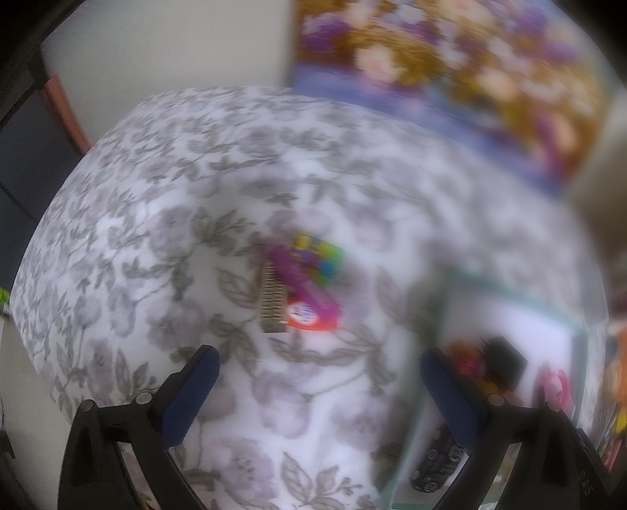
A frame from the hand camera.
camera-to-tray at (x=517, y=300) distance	19.8 centimeters
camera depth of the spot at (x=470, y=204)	26.6 centimeters
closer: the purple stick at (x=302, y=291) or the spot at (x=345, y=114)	the purple stick at (x=302, y=291)
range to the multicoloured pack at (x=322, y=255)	20.1 centimeters
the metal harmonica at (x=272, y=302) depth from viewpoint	18.0 centimeters
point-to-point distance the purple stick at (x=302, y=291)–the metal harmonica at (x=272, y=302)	2.4 centimeters
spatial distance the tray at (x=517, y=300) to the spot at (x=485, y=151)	28.6 centimeters
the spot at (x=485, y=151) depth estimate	31.2 centimeters
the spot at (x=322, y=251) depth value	20.3 centimeters
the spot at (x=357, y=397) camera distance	18.5 centimeters
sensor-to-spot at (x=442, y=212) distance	25.9 centimeters
